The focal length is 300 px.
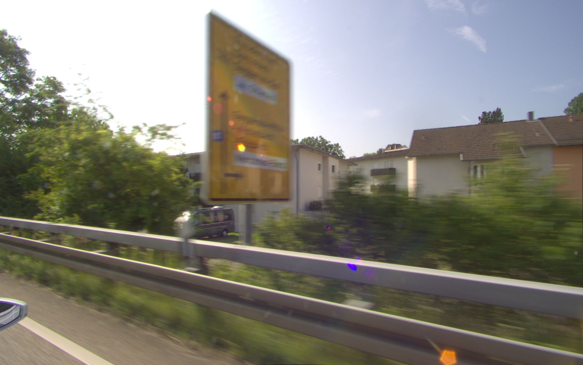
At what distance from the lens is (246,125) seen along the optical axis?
5.42 m

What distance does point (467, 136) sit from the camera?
26380 millimetres

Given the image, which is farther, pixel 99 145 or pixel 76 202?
pixel 76 202

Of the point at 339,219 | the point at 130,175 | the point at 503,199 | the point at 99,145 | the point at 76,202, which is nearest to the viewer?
the point at 503,199

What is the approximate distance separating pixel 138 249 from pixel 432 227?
4.12 meters

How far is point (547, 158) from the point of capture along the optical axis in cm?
2235

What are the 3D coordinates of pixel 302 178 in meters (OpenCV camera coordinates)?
(1.05, -0.97, 29.84)

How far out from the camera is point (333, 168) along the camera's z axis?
3641cm

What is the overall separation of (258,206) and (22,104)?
17165 mm

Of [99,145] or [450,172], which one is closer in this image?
[99,145]

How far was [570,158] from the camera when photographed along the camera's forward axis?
21.7 m

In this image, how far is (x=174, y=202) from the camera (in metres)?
8.02

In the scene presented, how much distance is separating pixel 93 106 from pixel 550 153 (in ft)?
93.5

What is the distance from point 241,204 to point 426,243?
305 centimetres

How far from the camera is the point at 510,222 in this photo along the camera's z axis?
4.06 m

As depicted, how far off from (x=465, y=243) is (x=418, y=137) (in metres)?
27.2

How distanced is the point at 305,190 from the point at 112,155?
940 inches

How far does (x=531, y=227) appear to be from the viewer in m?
3.65

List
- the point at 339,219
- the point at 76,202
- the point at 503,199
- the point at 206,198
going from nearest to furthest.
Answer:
1. the point at 503,199
2. the point at 206,198
3. the point at 339,219
4. the point at 76,202

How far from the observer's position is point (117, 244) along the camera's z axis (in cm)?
432

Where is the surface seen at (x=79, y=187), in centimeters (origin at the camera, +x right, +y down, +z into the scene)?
(-515, -1, 723)

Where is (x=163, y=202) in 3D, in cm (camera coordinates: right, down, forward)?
(-329, 35, 765)

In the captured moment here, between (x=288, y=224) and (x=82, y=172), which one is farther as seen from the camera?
(x=288, y=224)
